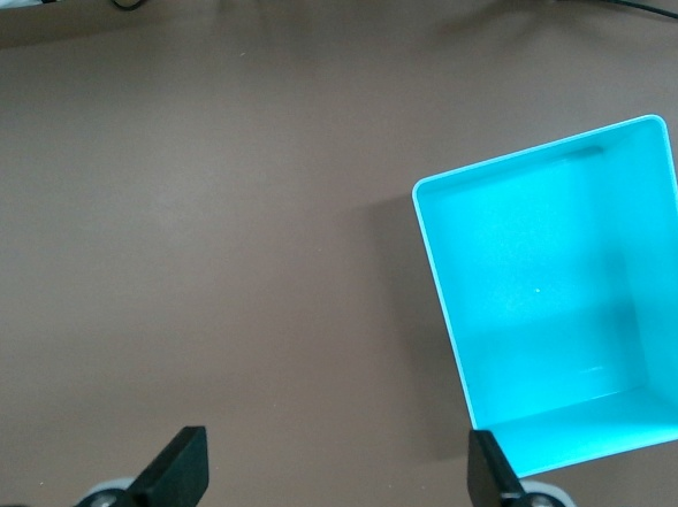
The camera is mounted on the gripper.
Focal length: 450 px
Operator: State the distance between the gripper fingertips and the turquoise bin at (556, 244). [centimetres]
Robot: 43.6 cm.
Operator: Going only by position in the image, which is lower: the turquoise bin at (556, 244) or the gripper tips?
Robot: The gripper tips.
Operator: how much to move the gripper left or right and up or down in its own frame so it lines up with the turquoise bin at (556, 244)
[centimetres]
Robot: Right 23.2 cm / up 5.7 cm.
